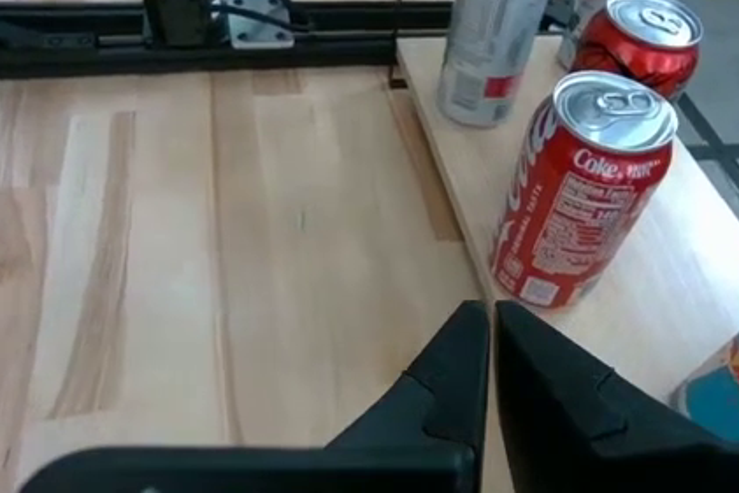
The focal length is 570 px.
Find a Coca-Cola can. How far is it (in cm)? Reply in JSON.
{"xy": [576, 185], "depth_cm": 24.5}
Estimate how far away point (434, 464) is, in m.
0.035
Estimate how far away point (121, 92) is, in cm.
44.2
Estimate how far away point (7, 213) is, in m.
0.358
